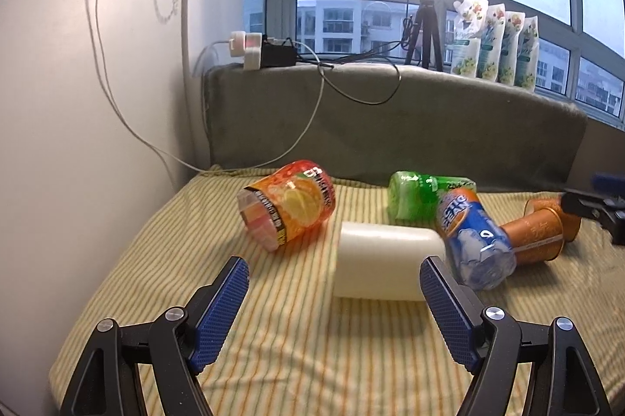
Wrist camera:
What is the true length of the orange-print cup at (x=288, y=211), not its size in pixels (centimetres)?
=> approx. 12.2 centimetres
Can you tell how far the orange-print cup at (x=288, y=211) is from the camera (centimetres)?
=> approx. 27.7 centimetres
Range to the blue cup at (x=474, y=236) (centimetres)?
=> approx. 24.3 centimetres
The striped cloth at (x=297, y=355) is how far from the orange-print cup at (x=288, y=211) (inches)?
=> approx. 5.8 inches
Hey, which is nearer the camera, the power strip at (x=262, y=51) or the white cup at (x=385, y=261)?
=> the white cup
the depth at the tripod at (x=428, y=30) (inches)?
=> approx. 18.7 inches
